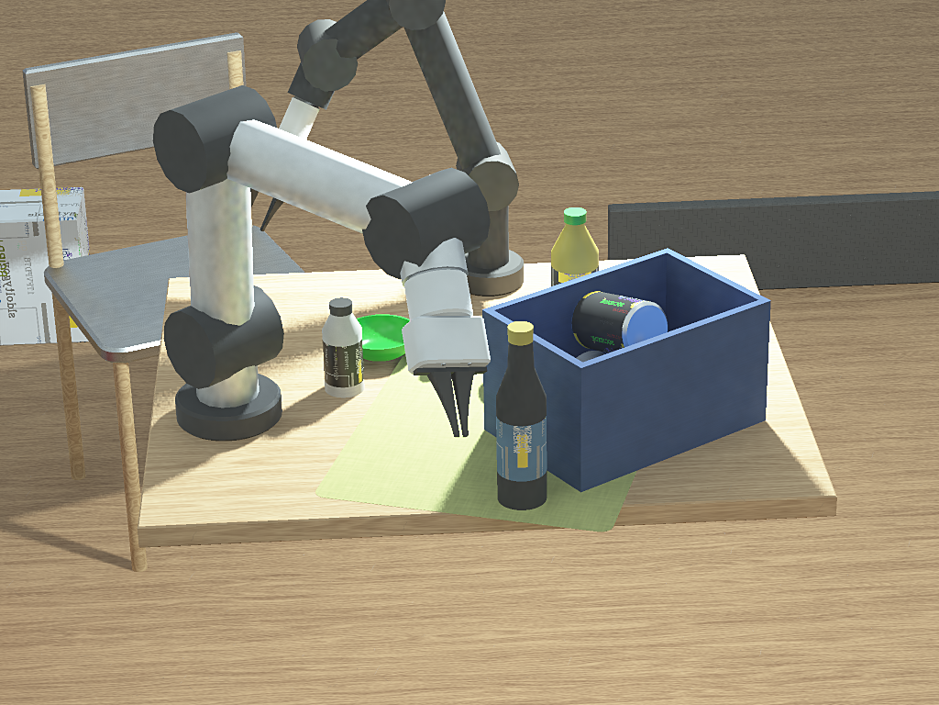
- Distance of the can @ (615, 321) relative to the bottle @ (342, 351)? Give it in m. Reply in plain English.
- Somewhere around 0.4 m.
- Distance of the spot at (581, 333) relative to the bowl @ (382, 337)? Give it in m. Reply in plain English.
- Somewhere around 0.4 m.
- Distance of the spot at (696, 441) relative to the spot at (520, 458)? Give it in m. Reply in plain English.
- Somewhere around 0.3 m.
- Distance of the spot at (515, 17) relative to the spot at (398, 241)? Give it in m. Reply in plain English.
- Somewhere around 4.4 m.
